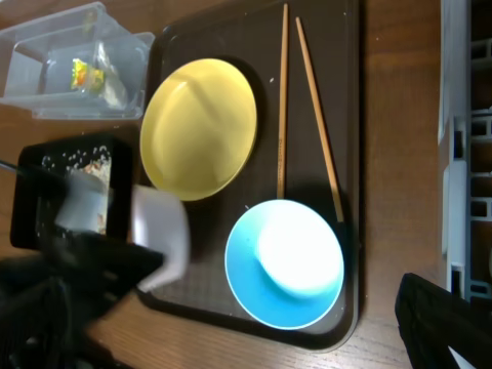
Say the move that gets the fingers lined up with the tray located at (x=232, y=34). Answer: Right: 0.6 cm, up: 6.8 cm
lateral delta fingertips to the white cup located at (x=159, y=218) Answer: Left: 7.0 cm
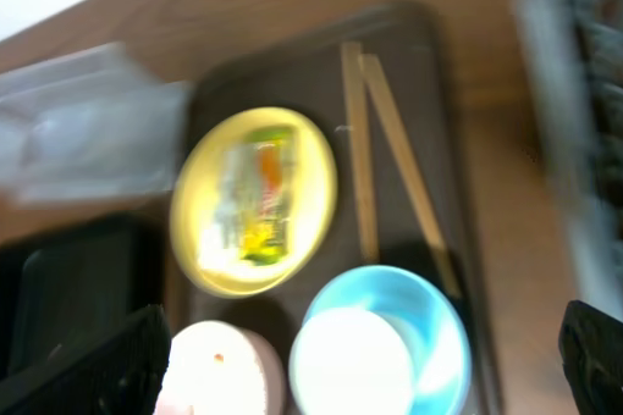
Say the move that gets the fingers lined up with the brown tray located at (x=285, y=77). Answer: Left: 7.9 cm, up: 0.8 cm
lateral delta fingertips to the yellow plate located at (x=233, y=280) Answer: Left: 12.0 cm
